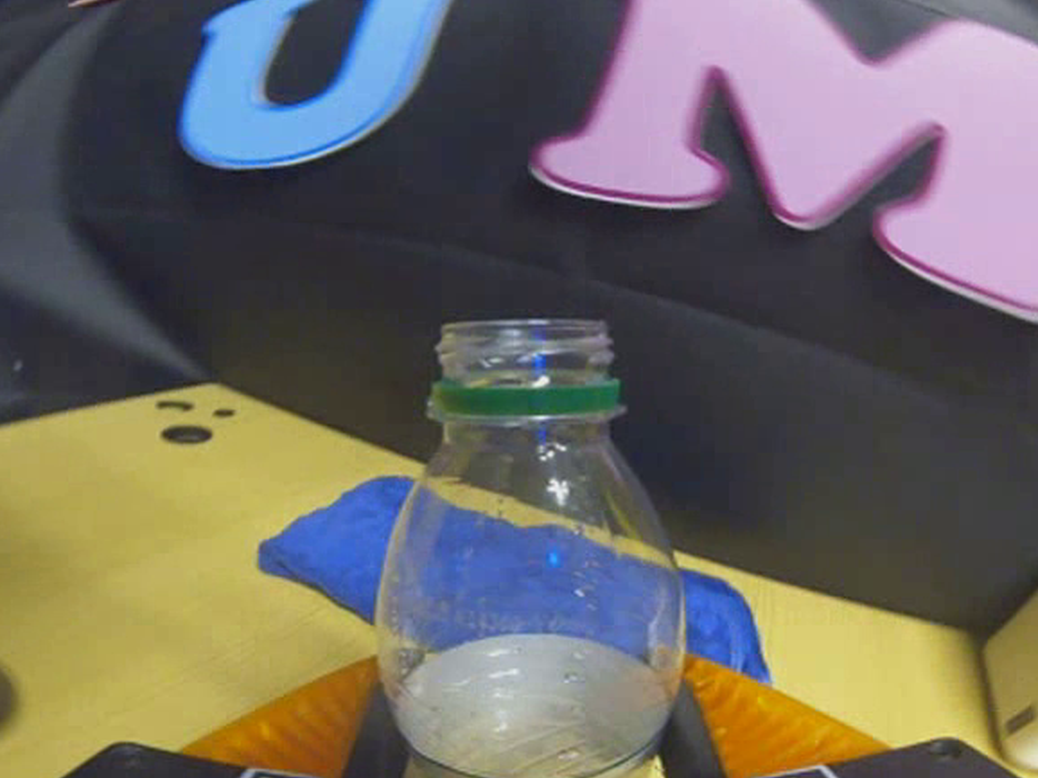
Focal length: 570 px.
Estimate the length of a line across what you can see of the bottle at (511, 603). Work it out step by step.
True span ≈ 6.0 cm
Edges: (378, 603), (683, 603)
Apparent span = 683 - 378 = 305 px
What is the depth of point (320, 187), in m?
0.40
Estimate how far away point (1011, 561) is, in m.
0.33
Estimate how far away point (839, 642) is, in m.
0.35
